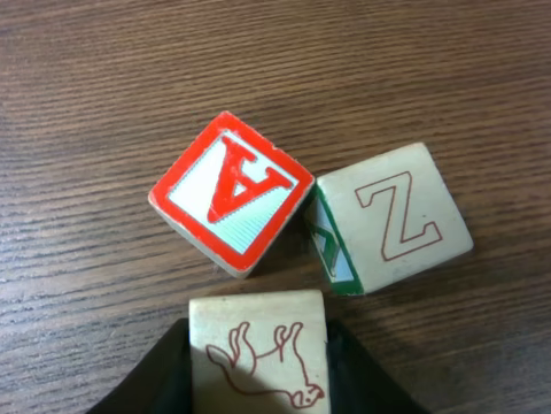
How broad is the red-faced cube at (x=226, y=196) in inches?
1.2 in
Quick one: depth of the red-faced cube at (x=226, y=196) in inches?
3.5 in
